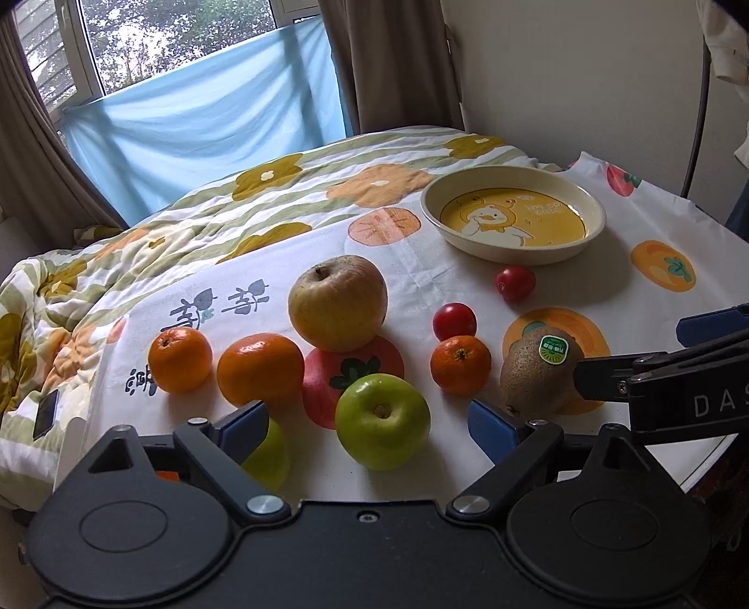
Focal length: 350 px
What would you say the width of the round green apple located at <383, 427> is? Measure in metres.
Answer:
Approx. 0.05 metres.
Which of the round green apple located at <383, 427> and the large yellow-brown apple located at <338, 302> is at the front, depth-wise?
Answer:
The round green apple.
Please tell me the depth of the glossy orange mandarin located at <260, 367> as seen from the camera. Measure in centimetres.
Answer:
Approx. 21 centimetres.
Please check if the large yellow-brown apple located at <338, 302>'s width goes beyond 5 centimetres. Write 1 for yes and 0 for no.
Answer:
1
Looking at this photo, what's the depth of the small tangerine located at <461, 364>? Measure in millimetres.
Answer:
Approx. 206 millimetres.
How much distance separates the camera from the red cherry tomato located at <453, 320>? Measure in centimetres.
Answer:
Approx. 24 centimetres.
